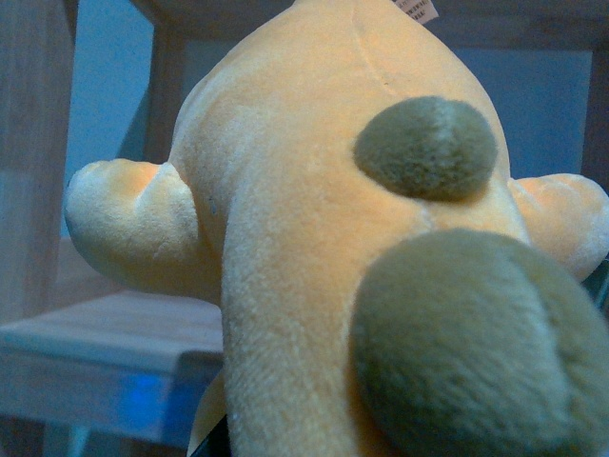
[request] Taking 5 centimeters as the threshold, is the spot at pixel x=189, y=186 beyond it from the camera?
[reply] yes
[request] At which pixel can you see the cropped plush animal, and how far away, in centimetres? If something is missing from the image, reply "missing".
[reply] x=304, y=219, 6.2 centimeters
